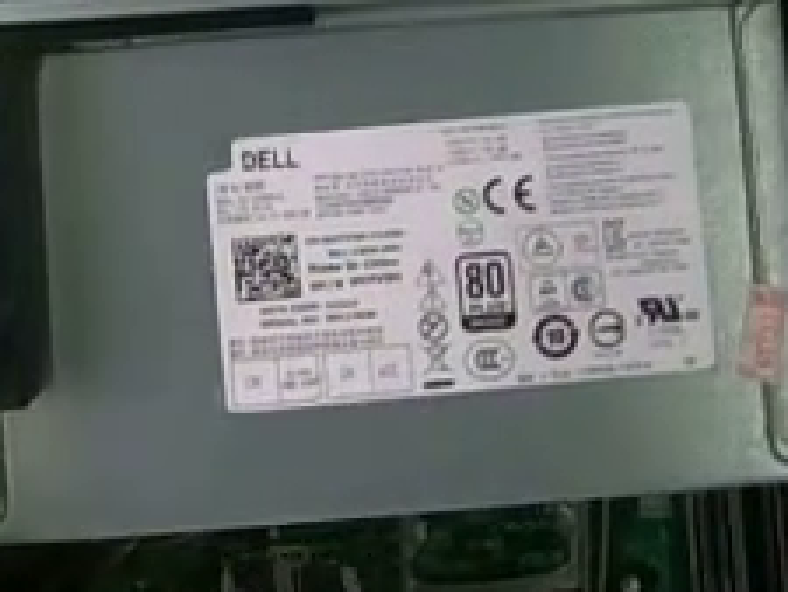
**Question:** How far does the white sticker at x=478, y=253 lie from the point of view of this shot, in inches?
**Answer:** 8.6 in

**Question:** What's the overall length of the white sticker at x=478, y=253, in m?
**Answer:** 0.077 m

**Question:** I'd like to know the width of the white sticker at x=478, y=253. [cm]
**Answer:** 4.2 cm

